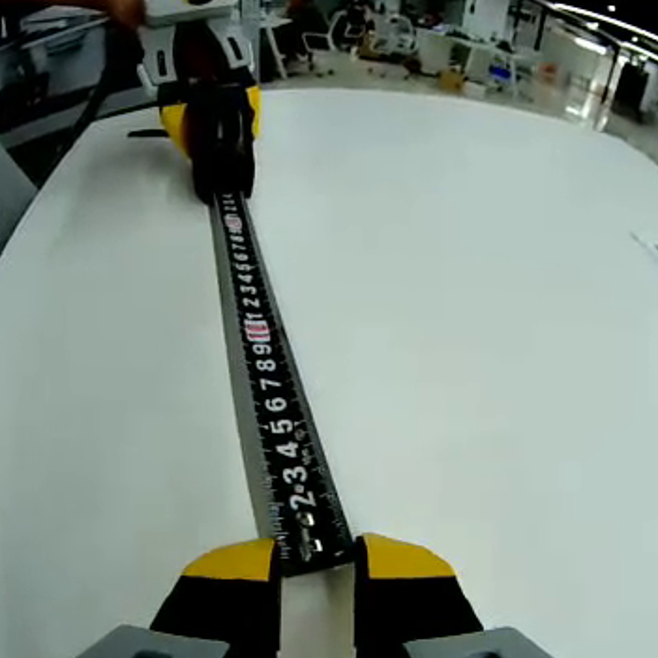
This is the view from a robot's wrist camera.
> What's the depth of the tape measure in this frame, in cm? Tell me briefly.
The tape measure appears at a camera distance of 14.6 centimetres.
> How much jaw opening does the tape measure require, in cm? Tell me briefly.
Side to side, the width of the tape measure is about 2.8 centimetres.
